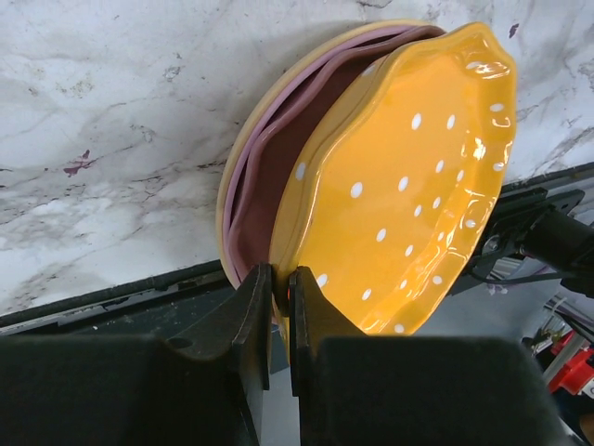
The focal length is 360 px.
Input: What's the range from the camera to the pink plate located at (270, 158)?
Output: about 17.1 cm
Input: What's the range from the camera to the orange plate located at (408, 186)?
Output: about 20.9 cm
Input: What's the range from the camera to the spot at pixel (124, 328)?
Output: about 22.7 cm
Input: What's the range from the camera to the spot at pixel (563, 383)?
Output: about 121.3 cm
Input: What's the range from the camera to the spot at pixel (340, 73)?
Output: about 16.4 cm
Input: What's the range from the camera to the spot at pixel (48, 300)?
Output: about 19.1 cm
